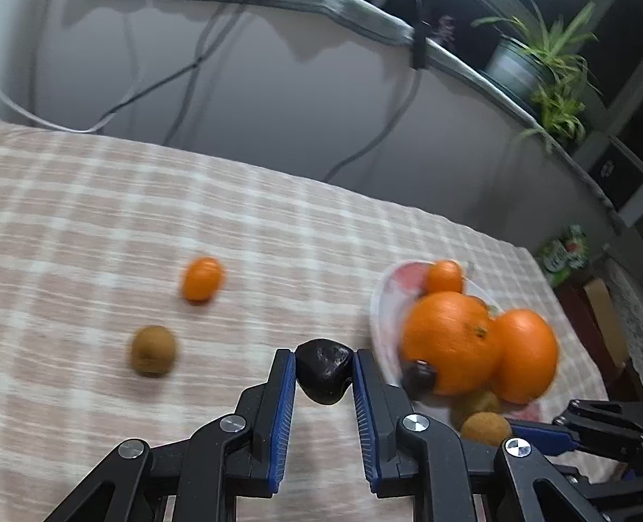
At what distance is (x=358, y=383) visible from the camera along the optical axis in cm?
9.9

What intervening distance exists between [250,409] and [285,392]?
1.3cm

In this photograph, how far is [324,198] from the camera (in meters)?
0.339

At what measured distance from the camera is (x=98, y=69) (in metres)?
0.311

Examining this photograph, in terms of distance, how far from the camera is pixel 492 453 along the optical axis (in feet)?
0.221

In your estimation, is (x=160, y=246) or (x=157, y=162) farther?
(x=157, y=162)

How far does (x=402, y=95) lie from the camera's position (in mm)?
443

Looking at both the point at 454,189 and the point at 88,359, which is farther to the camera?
the point at 454,189

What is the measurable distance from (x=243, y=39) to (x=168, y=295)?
0.331 meters

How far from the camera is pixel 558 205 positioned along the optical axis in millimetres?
702

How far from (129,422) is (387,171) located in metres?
0.523

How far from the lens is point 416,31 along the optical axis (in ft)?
1.171

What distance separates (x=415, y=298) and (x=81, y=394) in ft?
0.796

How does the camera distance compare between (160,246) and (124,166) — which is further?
(124,166)

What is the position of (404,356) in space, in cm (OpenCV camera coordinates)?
(5.6, 6.4, 21.7)

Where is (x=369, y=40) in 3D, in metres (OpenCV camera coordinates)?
(0.062, -0.290, 0.370)

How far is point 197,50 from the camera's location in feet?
1.109

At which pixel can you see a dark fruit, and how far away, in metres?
(324,370), 0.116 metres
